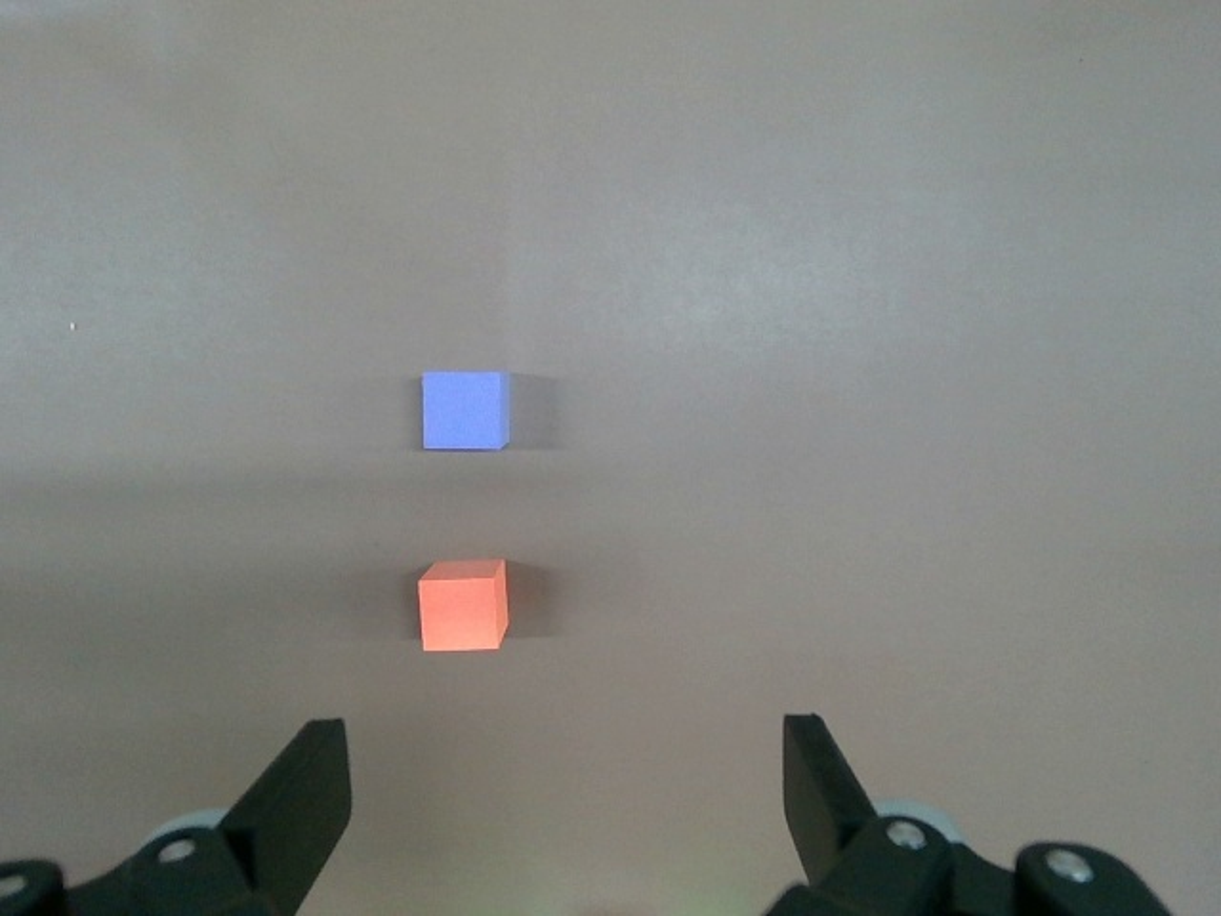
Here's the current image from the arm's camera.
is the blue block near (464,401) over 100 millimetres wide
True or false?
False
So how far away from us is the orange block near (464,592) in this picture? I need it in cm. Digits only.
60.0
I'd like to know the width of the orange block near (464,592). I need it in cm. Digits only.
6.9
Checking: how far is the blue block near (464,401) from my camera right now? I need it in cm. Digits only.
57.4
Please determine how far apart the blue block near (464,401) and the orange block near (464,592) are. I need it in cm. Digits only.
15.5
